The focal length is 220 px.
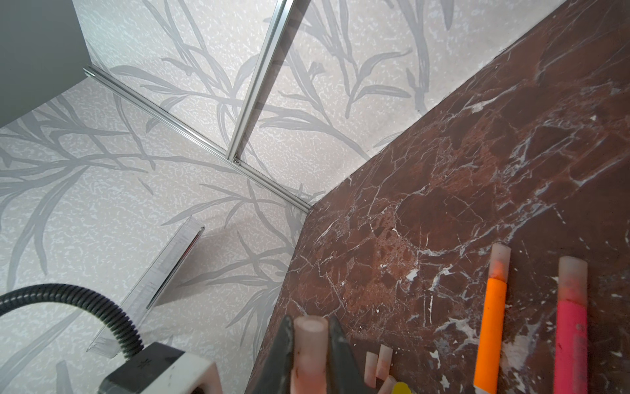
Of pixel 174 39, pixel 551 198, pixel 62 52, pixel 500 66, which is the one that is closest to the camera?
pixel 551 198

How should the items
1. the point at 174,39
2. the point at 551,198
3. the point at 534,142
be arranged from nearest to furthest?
the point at 551,198, the point at 534,142, the point at 174,39

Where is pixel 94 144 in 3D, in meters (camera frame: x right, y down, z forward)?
(-0.699, -0.168, 0.730)

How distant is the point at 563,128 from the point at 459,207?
130 mm

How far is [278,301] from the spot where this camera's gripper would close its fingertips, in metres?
0.71

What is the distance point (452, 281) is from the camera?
0.27m

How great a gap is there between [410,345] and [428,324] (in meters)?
0.03

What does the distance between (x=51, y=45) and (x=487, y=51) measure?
1.14 m

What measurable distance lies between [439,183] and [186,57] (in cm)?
75.1

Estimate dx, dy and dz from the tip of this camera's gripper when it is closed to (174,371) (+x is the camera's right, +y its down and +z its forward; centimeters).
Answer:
(-6.4, 2.9, 1.4)

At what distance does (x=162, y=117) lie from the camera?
852 mm

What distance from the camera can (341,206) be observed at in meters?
0.68

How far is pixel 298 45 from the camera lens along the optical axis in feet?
1.78

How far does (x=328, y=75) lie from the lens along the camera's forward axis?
1.879 feet

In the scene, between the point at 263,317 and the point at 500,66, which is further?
the point at 263,317

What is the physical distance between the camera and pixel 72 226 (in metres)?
0.63

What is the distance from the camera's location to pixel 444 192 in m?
0.35

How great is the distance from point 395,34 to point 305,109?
0.29 metres

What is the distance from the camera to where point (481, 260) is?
0.841ft

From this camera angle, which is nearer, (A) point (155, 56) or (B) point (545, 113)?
(B) point (545, 113)

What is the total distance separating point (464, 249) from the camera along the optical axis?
0.28 m

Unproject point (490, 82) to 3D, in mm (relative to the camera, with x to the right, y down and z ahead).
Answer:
(321, -189, 386)

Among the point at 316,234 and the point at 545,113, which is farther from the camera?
the point at 316,234

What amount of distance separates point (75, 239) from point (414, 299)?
2.824ft

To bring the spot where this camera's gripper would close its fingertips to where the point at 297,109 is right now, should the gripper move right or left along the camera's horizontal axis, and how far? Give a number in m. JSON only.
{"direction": "left", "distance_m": 0.029}

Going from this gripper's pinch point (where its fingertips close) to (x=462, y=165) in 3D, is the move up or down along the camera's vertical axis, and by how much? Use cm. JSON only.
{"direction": "up", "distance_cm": 9.9}

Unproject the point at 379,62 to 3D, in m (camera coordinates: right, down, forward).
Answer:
(0.169, -0.297, 0.515)
